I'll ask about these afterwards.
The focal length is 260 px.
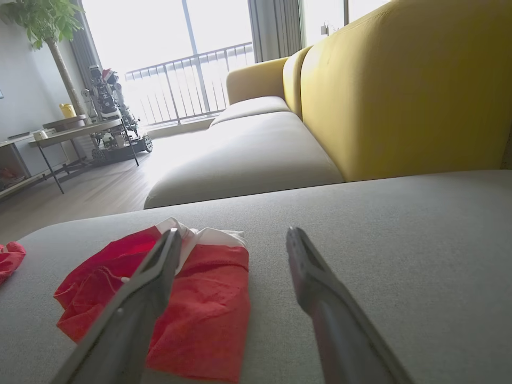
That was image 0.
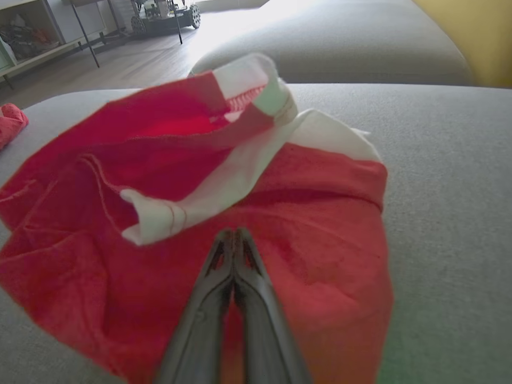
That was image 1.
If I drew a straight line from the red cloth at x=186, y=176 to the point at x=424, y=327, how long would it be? 0.12 metres
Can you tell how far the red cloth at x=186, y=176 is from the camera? 0.10 metres
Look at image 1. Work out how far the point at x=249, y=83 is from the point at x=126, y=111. 0.05 metres
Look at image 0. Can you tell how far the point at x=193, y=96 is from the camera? 3.15 metres
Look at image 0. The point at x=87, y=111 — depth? 2.60 metres
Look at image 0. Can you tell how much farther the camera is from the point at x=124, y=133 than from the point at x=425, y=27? 1.89 metres
